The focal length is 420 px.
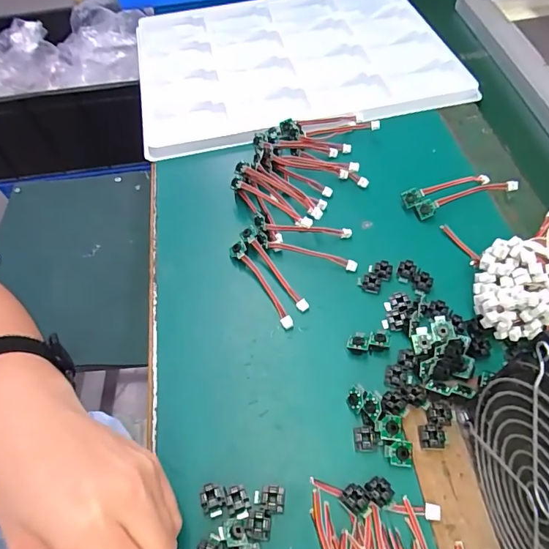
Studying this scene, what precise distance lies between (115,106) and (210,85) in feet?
1.70

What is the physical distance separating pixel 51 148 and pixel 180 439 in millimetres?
960

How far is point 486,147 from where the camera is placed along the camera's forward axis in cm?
43.7

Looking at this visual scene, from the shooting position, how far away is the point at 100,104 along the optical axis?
36.93 inches

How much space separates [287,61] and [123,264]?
0.41m

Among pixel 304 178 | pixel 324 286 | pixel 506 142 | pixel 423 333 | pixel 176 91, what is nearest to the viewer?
pixel 423 333

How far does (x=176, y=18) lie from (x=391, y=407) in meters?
0.58

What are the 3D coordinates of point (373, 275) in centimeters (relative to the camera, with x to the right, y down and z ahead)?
(7.9, 0.1, 34.1)

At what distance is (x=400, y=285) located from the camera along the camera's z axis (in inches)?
13.42

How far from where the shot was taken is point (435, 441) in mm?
264

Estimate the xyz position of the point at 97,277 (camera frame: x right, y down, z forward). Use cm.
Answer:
(-29.7, 0.6, 70.3)

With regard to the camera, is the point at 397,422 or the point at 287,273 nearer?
the point at 397,422

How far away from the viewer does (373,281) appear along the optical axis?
0.34m

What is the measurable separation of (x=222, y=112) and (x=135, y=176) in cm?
39.8

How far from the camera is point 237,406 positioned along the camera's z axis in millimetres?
290

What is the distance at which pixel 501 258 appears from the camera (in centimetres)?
30.0

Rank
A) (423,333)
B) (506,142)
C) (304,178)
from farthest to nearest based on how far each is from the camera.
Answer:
(506,142) → (304,178) → (423,333)

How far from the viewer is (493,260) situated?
0.995ft

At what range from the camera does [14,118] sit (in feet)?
3.17

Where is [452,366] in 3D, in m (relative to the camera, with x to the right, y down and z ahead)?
(0.121, 0.063, 0.290)

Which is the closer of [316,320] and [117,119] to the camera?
[316,320]

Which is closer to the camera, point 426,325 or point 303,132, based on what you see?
point 426,325

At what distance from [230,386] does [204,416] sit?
0.090 feet
